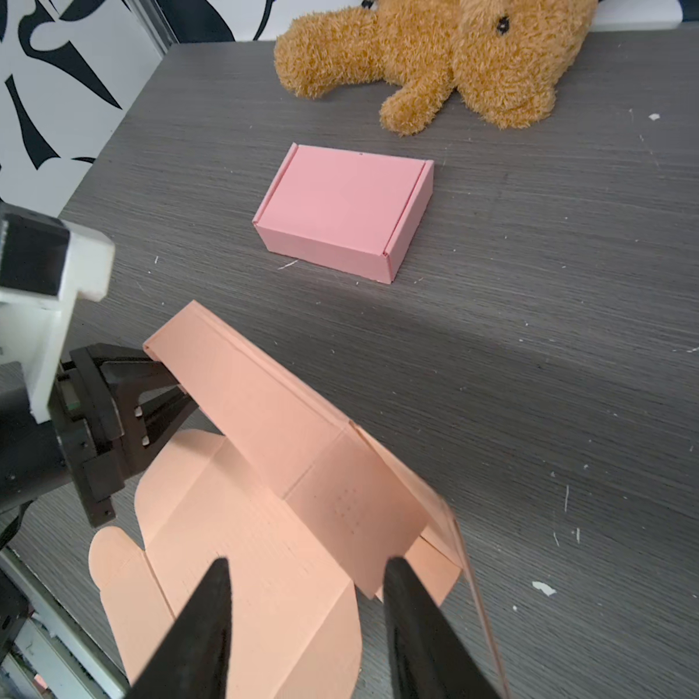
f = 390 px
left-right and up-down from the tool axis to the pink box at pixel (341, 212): right: 0.034 m, up: 0.032 m
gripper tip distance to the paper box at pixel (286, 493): 0.051 m
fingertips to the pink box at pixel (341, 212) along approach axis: 0.327 m
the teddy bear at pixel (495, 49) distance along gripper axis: 0.364 m
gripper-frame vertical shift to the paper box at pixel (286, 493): down: 0.021 m
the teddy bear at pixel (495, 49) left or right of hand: right
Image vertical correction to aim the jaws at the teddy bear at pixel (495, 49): up
